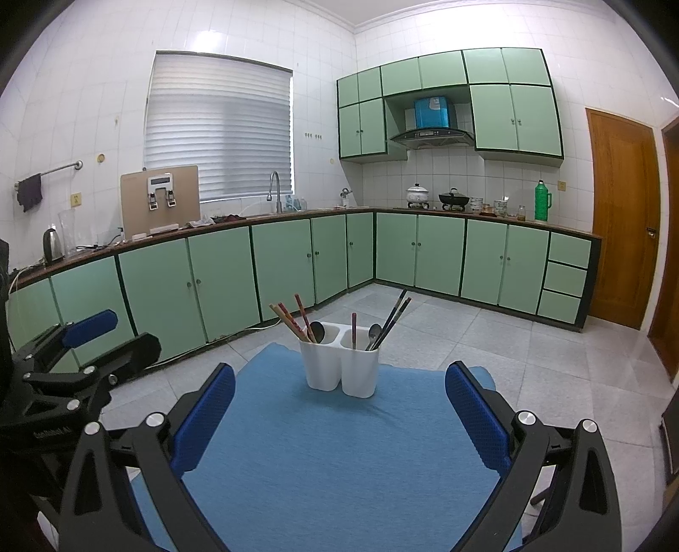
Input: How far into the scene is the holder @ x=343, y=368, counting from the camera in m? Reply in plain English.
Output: The depth is 0.47 metres.
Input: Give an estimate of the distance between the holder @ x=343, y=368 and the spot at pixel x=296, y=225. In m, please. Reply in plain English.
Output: Approximately 1.52 metres.
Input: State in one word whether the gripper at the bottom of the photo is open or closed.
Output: Open
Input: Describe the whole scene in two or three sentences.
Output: This is a kitchen with white tiled walls, pale green cabinets and a dark countertop running around the corner. In the foreground, a white two-part container holding chopsticks and other utensils stands on a blue-covered surface, with dark robot grippers with blue pads around it. A window with closed blinds, a range hood above a stove and wooden doors are visible in the background.
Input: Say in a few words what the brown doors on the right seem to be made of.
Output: Wood
